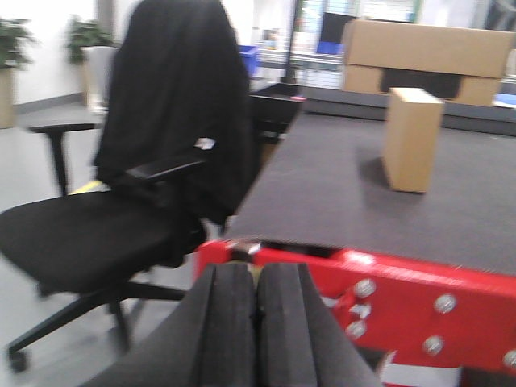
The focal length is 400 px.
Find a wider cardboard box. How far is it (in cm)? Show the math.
Location: (461, 60)
Opposite edges: (424, 87), (429, 26)
Size in the image = √((429 - 424)² + (87 - 26)²) = 61 px
Physical size ≈ 17.2 cm
Depth = focal length · physical size / size in the image = 400 · 17.2 / 61 = 112.8 cm
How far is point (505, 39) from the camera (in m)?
1.105
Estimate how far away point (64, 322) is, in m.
1.182
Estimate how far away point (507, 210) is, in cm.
61.7
